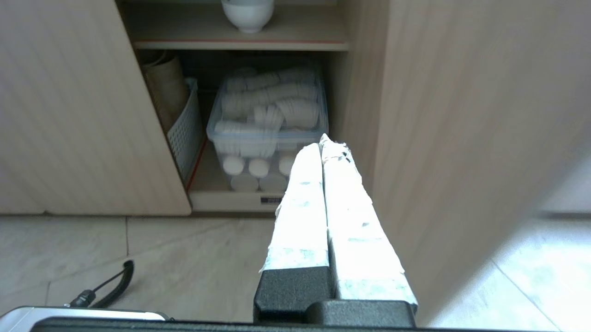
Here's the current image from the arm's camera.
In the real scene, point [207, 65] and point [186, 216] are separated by 0.546 m, point to point.
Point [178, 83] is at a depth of 0.852 m.
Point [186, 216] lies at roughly 0.897 m from the camera.
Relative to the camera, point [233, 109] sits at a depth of 0.844 m.
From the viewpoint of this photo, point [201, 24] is 0.684 m away.
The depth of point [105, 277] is 0.761 m.
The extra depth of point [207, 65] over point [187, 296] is 0.339 m.
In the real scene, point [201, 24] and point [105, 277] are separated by 0.679 m, point to point.
